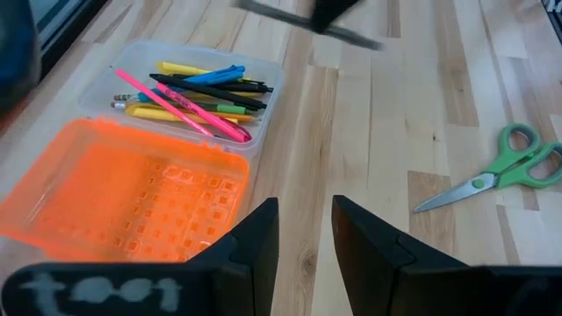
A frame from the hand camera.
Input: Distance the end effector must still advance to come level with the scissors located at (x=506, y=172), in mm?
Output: About 186mm, forward only.
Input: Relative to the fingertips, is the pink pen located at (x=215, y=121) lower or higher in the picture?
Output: The pink pen located at (x=215, y=121) is higher in the picture.
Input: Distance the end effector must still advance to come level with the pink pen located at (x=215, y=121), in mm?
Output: About 219mm, forward only.
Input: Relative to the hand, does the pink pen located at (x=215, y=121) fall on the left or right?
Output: The pink pen located at (x=215, y=121)? left.
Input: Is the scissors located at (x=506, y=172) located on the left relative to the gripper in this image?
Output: No.
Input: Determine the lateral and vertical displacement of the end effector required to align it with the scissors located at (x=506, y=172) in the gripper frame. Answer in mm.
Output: It's 230mm to the right and 60mm down.
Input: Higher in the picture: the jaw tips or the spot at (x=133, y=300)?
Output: In the picture, the jaw tips appear higher than the spot at (x=133, y=300).
